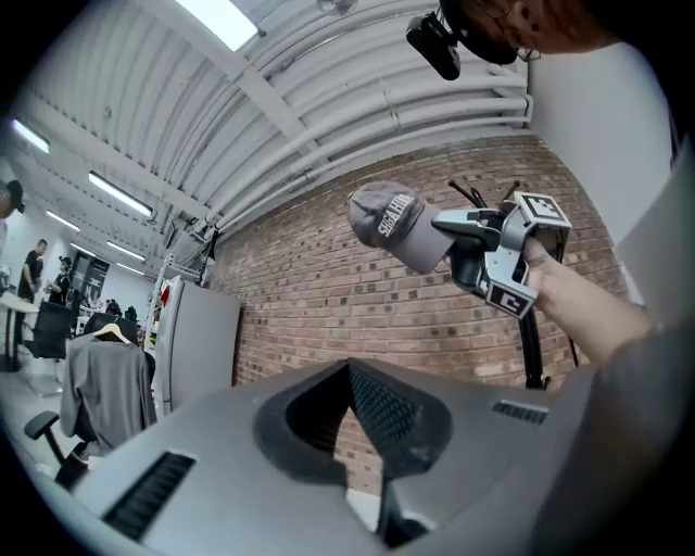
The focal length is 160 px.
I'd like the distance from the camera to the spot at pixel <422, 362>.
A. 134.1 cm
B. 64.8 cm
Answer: B. 64.8 cm
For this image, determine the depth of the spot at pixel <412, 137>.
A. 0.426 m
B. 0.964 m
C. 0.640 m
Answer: B. 0.964 m
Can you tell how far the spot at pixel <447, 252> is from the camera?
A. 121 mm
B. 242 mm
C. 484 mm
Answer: B. 242 mm
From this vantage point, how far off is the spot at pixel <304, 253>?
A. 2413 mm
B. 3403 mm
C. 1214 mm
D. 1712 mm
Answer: C. 1214 mm
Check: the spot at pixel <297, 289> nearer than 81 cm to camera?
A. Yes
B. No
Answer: B. No
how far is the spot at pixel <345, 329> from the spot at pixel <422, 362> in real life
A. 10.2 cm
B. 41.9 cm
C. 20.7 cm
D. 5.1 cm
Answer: B. 41.9 cm
